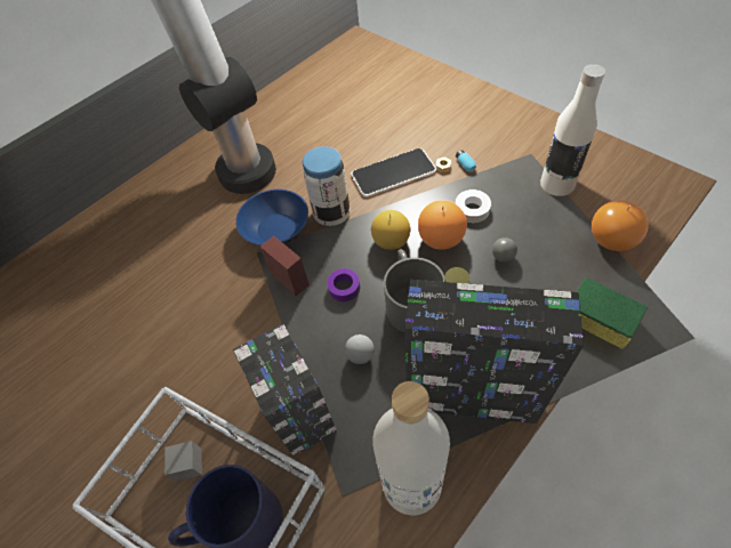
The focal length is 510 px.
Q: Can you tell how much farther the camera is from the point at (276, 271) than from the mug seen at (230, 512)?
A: ~16.7 cm
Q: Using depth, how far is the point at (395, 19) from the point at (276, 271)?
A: ~197.7 cm
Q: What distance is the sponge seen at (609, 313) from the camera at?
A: ~73.2 cm
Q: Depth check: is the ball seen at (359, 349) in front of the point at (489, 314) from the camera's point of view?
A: no
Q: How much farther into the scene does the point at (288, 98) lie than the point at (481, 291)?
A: ~59.5 cm
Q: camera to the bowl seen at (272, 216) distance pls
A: ~93.4 cm
